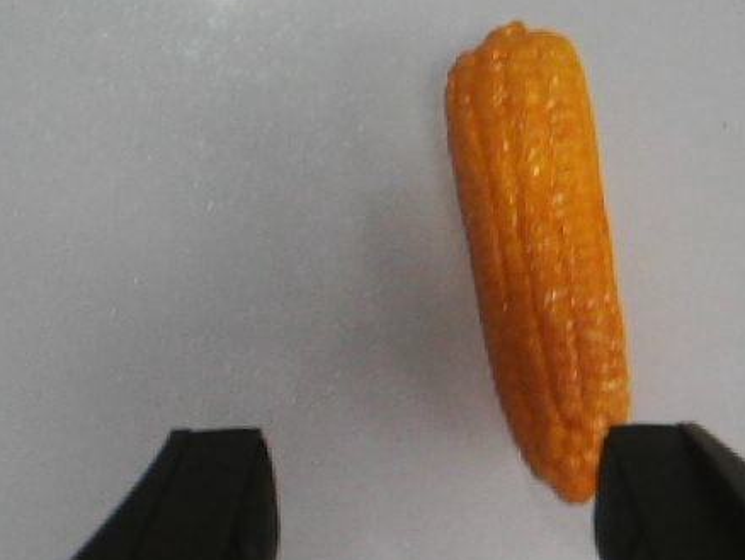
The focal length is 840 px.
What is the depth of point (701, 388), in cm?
27.0
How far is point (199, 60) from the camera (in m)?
0.289
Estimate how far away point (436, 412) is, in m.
0.267
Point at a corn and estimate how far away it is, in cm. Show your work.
Location: (519, 121)
Edges: (504, 26), (583, 501)
Size in the image = √((583 - 504)² + (501 - 26)²) = 482 px
True size ≈ 14.2 cm
Depth = focal length · true size / size in the image = 840 · 14.2 / 482 = 24.7 cm
